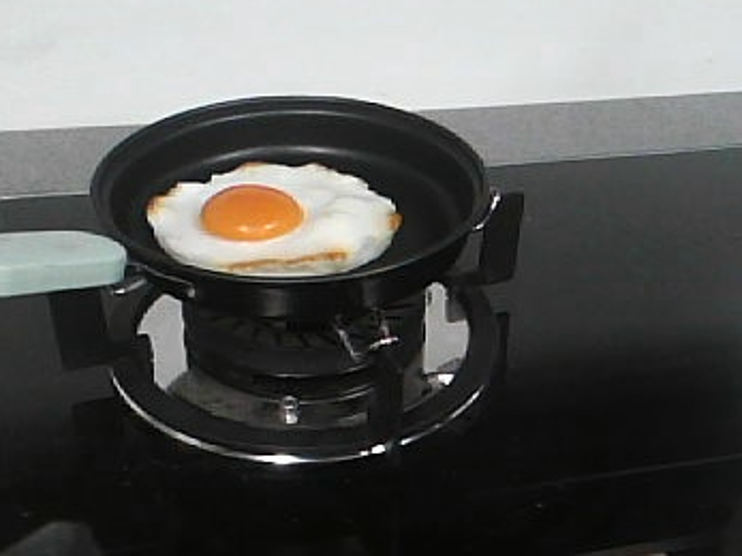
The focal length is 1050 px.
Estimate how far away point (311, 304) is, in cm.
38.9
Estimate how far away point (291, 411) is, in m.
0.44
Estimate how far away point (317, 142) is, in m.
0.50
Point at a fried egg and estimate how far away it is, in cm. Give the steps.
Location: (264, 217)
Edges: (148, 219), (400, 219)
Size in the image = 400 - 148 = 252 px
Actual size ≈ 10.6 cm
Distance from the camera = focal length × actual size / size in the image = 1050 × 10.6 / 252 = 44.2 cm
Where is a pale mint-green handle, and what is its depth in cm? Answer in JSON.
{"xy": [37, 259], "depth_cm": 33.7}
